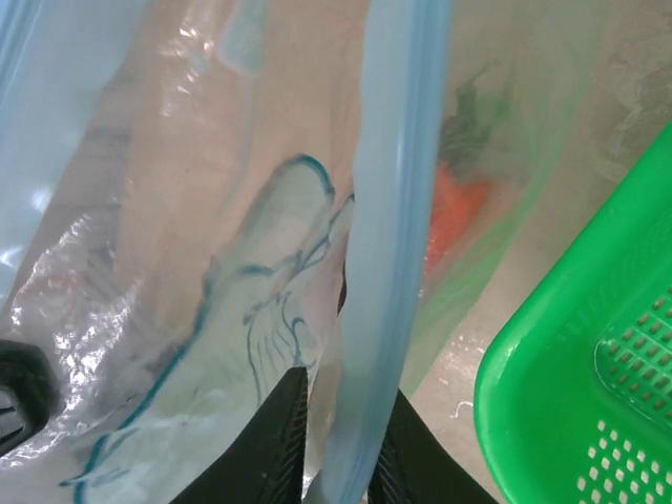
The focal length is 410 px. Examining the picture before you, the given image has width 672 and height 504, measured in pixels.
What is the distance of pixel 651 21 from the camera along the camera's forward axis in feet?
0.704

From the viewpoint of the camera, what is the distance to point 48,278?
45.5 centimetres

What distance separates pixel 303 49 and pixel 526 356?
0.958 ft

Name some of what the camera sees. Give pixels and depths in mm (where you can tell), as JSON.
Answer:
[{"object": "wide light-blue zipper", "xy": [394, 159]}, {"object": "orange carrot", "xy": [455, 214], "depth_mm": 281}, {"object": "green mesh basket", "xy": [588, 399]}]

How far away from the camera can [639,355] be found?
22.9 centimetres

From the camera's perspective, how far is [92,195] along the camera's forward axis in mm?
448

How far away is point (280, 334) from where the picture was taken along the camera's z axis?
362 millimetres

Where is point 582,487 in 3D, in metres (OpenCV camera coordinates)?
(0.118, 0.113, 0.195)

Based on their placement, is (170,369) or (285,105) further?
(170,369)

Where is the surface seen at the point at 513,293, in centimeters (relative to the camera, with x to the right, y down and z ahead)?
(11.8, 2.9, 26.9)

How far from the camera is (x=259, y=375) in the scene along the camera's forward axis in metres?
0.382

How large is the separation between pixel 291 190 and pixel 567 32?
0.225 meters

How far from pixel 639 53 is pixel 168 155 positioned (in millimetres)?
394

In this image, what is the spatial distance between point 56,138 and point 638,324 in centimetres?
54.5

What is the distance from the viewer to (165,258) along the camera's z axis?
42.6 centimetres

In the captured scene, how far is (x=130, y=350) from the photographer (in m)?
0.444

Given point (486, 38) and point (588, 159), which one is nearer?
point (588, 159)

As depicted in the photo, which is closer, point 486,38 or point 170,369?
point 486,38
